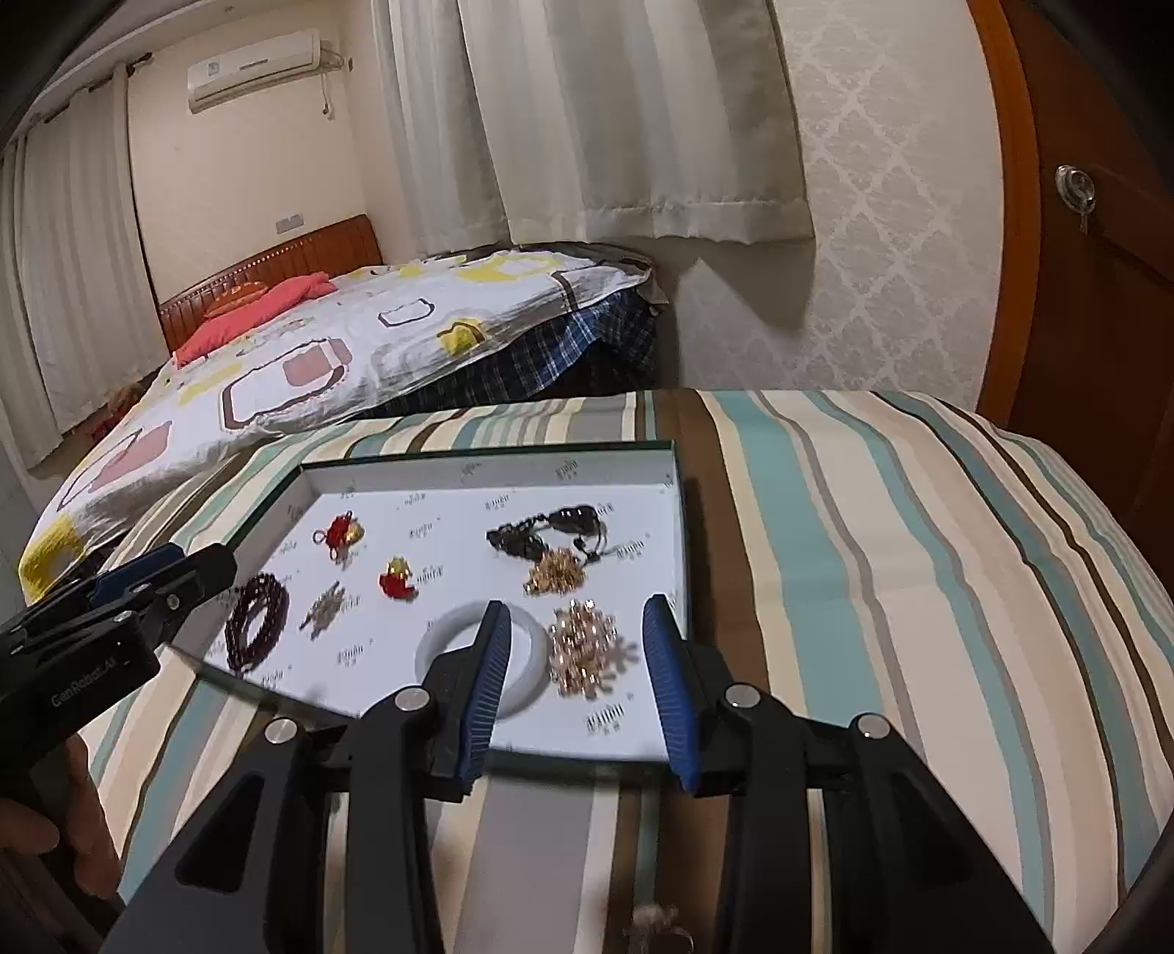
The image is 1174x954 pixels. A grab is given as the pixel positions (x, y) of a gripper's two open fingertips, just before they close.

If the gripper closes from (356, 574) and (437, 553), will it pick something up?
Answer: No

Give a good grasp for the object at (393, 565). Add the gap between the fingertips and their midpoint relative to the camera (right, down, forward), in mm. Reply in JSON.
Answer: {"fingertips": [[363, 596], [429, 576]], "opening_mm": 47, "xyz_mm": [-112, 53, 266]}

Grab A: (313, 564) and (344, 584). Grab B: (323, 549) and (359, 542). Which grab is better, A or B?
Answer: B

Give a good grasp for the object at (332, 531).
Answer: [[320, 528], [369, 542]]

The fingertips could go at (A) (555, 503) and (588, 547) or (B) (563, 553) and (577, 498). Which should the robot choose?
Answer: B

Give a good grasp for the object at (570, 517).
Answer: [[557, 553], [577, 497]]

